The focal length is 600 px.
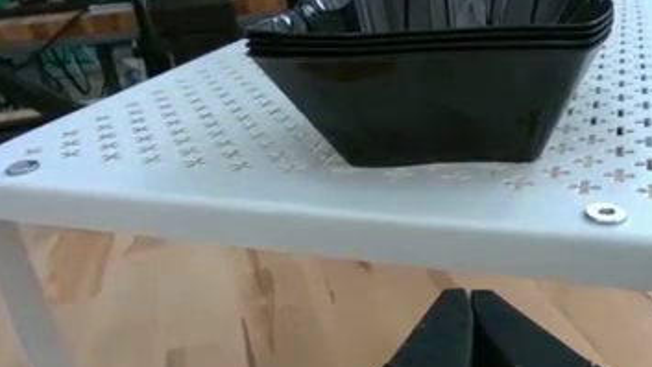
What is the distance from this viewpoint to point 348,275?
1.297ft

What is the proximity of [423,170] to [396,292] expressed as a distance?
8.73 inches

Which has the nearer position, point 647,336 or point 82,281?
point 647,336

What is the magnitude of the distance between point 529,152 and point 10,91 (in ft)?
2.177

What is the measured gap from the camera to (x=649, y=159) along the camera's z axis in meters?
0.149

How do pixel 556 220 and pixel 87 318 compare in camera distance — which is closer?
pixel 556 220

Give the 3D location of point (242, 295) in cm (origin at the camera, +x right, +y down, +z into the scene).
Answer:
(-5.1, 7.2, 39.2)

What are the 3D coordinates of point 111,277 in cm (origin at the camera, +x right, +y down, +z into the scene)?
(-14.5, 6.6, 43.9)

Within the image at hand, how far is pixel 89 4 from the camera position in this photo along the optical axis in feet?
5.714

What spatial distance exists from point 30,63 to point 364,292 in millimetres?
1613

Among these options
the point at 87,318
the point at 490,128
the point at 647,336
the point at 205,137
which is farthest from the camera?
the point at 87,318

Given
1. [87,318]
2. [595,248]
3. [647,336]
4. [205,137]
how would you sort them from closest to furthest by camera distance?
[595,248], [205,137], [647,336], [87,318]

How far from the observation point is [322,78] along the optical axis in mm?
147

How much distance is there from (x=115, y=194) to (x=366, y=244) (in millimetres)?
75

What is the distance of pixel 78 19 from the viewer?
1.691m

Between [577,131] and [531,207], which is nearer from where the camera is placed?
[531,207]

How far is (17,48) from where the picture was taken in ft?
5.651

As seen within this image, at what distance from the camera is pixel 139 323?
1.255 feet

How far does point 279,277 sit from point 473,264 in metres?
0.282

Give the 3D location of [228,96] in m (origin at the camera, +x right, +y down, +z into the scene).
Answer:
(-0.037, -0.034, 0.249)

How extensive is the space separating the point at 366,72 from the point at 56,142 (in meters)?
0.129

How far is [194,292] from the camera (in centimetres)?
40.6

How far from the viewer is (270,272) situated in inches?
16.33
